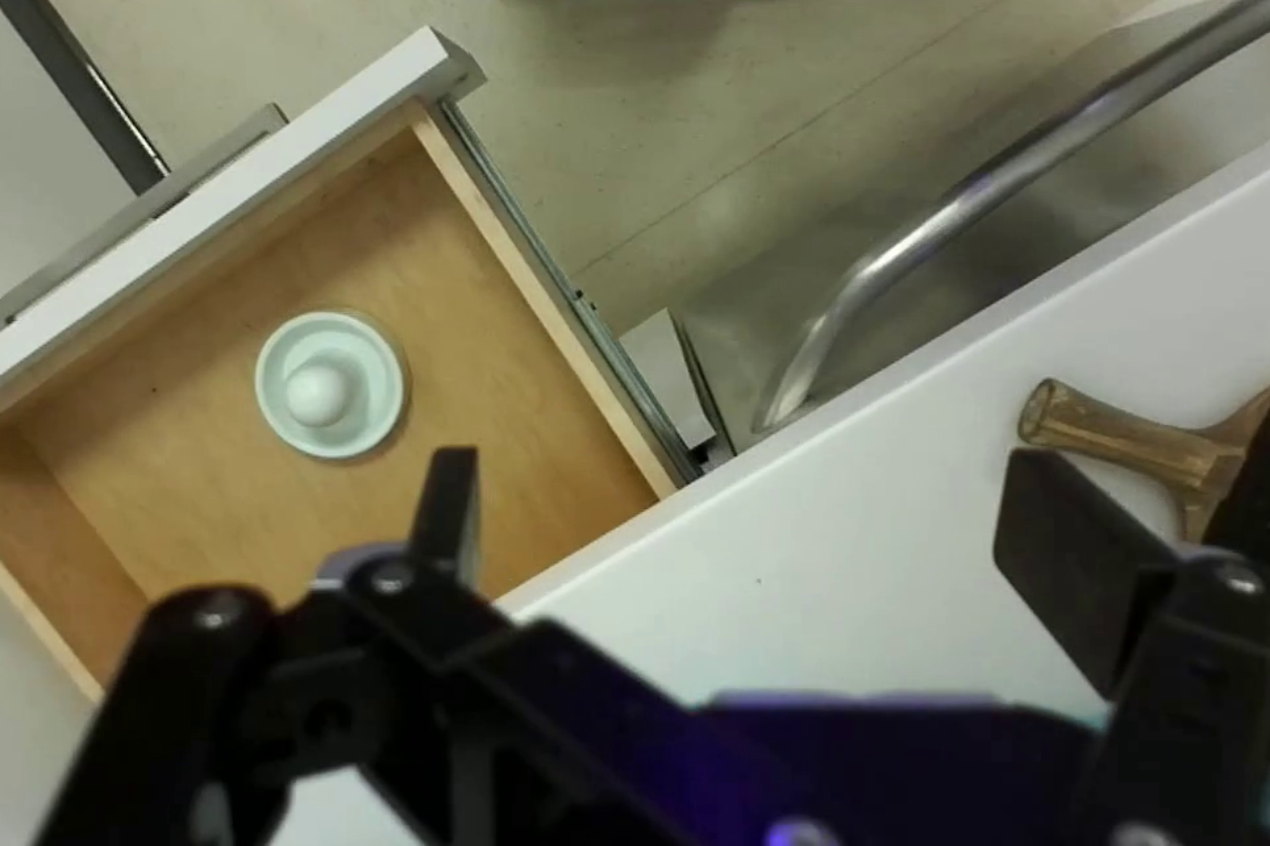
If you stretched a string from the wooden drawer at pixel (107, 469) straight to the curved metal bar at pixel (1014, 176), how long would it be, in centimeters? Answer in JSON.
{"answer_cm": 61.4}
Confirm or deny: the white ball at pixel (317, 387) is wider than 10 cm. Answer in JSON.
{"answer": false}
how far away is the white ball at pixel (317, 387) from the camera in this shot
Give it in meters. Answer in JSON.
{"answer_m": 0.638}
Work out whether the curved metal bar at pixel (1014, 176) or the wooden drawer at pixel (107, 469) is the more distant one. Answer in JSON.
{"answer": "wooden drawer"}
